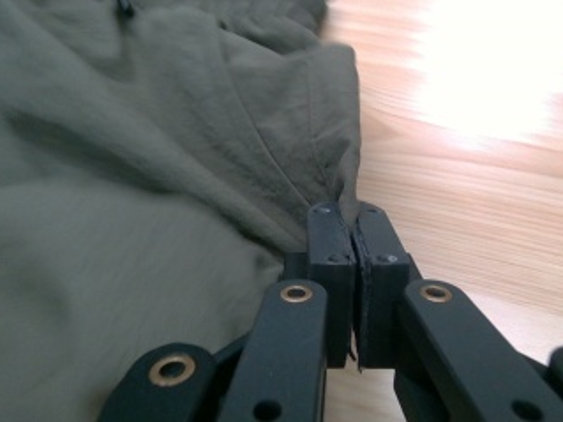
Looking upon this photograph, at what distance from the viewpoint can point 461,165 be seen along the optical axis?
14.8 cm

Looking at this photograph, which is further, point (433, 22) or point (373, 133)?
point (433, 22)

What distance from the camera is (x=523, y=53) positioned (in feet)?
0.567

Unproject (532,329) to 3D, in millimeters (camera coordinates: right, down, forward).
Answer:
(78, 37, 114)

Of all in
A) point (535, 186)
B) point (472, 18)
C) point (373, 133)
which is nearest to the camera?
point (535, 186)

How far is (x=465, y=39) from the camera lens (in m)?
0.185

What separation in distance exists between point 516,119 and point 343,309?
0.426 feet

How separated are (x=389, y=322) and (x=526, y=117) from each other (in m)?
0.129

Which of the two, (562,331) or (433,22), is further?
(433,22)

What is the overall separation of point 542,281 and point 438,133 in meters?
0.071

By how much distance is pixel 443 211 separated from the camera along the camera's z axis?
0.139 metres

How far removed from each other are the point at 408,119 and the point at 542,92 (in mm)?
60

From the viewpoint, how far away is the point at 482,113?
15.9 centimetres

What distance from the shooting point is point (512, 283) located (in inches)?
4.79

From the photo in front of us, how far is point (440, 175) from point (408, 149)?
1.8 centimetres

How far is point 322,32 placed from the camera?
20.7cm

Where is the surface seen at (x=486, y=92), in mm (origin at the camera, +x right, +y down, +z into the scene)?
(92, -53, 165)

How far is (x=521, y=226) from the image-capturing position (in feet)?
0.429

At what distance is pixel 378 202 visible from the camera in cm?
14.6

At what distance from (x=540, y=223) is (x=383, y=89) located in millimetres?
89

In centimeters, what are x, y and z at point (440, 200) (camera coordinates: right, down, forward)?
(6.1, -0.4, 14.2)

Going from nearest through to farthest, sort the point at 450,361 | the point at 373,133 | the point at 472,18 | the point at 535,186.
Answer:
the point at 450,361, the point at 535,186, the point at 373,133, the point at 472,18

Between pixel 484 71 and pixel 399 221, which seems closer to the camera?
pixel 399 221
